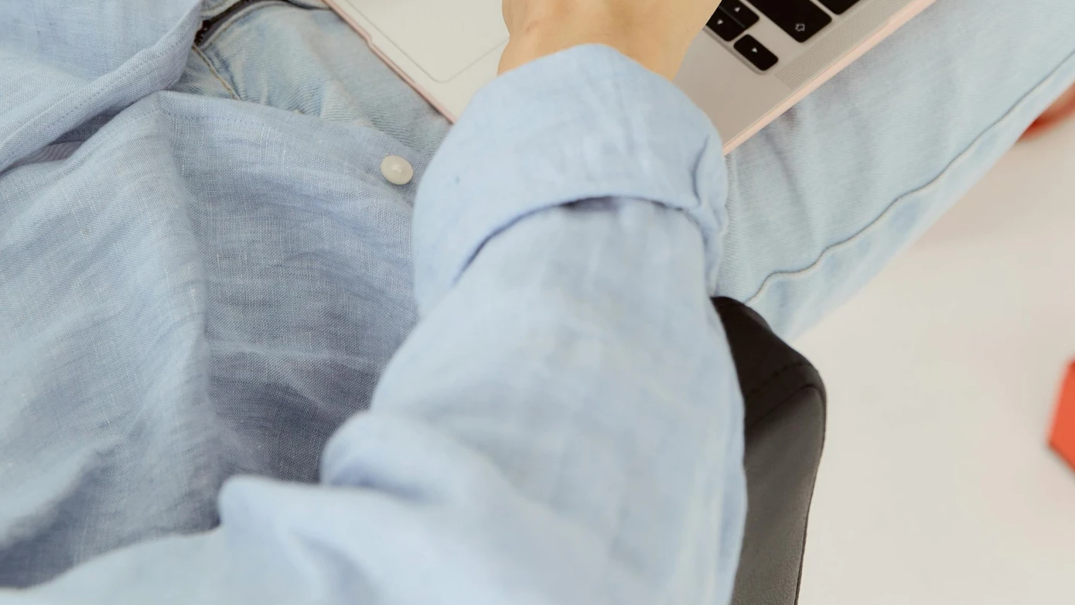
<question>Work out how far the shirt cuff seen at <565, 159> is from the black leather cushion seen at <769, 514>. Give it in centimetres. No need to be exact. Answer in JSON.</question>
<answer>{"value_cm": 15}</answer>
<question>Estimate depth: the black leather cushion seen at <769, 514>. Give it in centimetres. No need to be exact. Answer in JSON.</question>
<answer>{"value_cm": 80}</answer>
